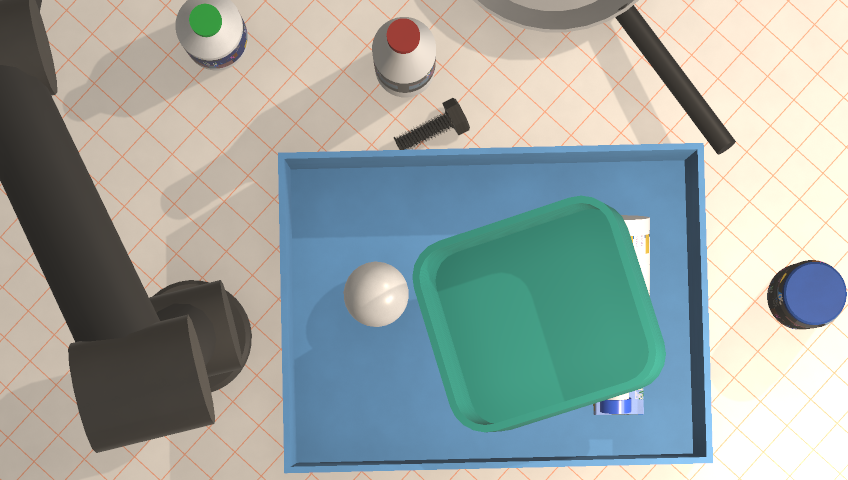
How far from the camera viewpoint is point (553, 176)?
246.1 centimetres

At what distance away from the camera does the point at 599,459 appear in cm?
233.1

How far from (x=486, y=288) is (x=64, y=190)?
55.5 cm

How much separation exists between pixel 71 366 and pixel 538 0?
2.590ft

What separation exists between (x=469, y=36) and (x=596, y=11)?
0.128 meters

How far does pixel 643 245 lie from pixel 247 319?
393 mm

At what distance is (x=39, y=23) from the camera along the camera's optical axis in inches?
79.68

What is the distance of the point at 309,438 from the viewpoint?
8.026 ft

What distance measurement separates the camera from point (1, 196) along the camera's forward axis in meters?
2.463

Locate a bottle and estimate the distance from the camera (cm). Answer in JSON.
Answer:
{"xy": [404, 56], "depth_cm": 227.3}

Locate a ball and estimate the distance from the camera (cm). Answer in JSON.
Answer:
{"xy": [376, 294], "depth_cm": 239.2}

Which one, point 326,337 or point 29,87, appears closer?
point 29,87

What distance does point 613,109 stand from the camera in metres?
2.468

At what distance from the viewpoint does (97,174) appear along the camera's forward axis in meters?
2.464

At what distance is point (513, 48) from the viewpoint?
2471mm

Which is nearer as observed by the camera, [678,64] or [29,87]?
[29,87]

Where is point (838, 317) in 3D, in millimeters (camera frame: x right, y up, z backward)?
(408, -76, -2456)

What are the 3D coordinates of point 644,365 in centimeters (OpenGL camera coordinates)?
(20.5, -11.7, -232.5)
